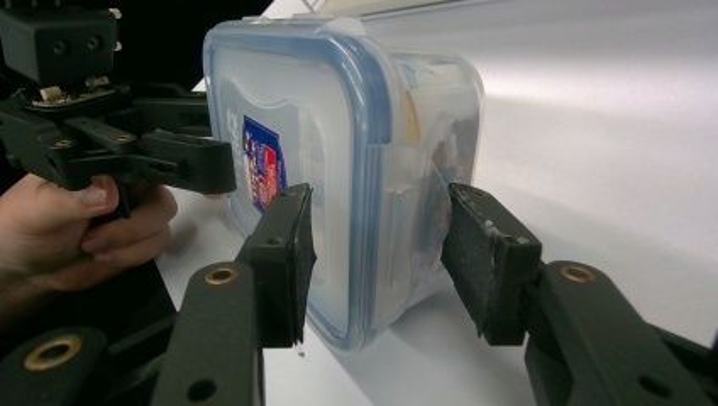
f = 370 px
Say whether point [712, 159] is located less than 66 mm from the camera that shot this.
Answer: no
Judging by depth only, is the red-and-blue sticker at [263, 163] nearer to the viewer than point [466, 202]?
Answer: no
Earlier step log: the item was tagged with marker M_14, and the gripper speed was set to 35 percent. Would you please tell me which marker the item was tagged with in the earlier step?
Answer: Marker M_14
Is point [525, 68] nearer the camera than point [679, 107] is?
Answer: no
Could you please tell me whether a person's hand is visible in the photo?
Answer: Yes, a person's hand is visible.
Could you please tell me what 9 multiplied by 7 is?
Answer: It is 63
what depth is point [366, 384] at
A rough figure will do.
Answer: approx. 140 mm
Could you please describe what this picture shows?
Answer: A black gripper's jaws are on either side of a clear plastic container with a blue-edged lid on a white surface, while a hand holds another black gripper at the left.
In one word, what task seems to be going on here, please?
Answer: Grasping
